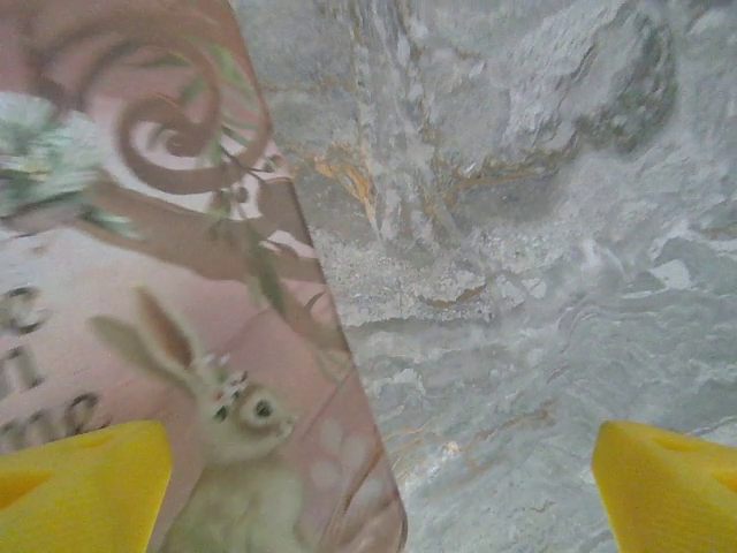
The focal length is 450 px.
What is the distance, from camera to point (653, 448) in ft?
0.247

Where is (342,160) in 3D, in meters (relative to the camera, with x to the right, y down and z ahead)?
(-0.015, -0.057, 0.222)

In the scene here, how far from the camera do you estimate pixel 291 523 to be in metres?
0.118

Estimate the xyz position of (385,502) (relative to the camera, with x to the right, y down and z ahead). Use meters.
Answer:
(0.003, 0.064, 0.127)

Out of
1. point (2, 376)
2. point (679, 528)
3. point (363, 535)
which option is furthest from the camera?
point (363, 535)

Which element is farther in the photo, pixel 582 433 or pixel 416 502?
pixel 582 433

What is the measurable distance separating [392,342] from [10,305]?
6.05 inches

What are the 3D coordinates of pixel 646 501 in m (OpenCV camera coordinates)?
(0.047, 0.038, 0.076)

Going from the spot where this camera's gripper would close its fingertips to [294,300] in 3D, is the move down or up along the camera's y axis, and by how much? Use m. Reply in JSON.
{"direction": "up", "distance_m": 0.029}

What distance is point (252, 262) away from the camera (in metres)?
0.121

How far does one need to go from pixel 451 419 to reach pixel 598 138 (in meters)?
0.194

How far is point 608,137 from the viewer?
283mm

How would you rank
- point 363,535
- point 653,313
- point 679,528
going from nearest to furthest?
point 679,528 → point 363,535 → point 653,313

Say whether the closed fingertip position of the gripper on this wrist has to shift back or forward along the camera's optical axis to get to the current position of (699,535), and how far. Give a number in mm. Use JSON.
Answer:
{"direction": "back", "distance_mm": 28}

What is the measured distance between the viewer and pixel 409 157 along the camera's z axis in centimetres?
23.4

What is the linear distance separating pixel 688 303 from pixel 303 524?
29.0 cm

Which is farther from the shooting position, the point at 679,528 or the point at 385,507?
the point at 385,507

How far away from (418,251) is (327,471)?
0.132m

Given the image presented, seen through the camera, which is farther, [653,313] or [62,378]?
[653,313]

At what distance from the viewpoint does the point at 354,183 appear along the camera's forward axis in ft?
0.731

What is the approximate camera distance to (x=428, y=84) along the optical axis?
24.2cm

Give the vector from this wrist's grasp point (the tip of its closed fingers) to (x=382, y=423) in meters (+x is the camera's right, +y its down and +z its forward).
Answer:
(0.003, 0.035, 0.125)

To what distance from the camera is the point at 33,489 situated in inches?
2.68

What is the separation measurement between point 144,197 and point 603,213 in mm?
258

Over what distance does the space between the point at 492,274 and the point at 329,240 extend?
0.091m

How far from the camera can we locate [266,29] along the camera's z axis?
21.4 cm

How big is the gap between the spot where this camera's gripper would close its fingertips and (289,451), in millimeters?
37
